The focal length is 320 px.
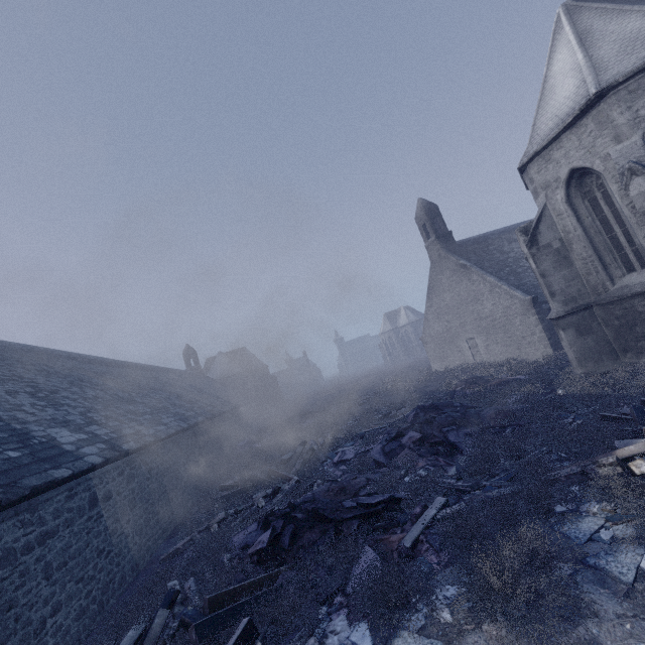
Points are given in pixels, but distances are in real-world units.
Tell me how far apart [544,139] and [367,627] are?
13.1m

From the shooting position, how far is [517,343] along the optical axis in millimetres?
18328

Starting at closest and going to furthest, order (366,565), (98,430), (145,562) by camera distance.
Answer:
(366,565)
(145,562)
(98,430)

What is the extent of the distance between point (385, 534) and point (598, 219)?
10998 mm

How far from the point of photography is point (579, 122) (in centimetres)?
923

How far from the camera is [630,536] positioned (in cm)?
382

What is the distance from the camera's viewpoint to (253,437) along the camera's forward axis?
24.2 meters

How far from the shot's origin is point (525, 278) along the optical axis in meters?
18.8

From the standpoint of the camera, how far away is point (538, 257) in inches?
428

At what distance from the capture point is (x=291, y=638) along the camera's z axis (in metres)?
4.05

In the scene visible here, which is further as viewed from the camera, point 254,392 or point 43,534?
point 254,392

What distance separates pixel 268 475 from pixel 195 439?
5.96m

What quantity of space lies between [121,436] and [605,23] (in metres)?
19.0

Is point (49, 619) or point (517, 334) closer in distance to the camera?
point (49, 619)

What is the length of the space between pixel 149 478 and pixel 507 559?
32.2ft

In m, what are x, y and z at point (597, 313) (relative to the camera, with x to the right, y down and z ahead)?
(8.66, -0.27, 10.17)

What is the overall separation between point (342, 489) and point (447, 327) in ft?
66.4

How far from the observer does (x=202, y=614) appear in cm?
447

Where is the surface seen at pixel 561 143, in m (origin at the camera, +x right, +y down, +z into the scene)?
(7.29, -5.45, 9.83)

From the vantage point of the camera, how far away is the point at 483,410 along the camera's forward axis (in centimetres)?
974

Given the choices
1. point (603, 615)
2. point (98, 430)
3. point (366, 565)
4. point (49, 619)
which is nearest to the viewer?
point (603, 615)

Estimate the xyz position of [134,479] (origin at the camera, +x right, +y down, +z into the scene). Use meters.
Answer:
(-5.25, 4.38, 9.02)
